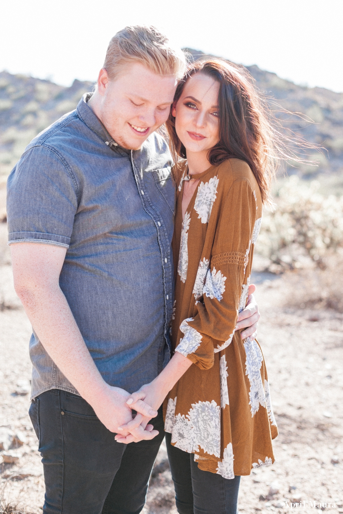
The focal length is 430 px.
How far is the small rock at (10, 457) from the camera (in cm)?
265.4
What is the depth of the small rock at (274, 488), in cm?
265.4
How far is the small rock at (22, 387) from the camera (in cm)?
354.5
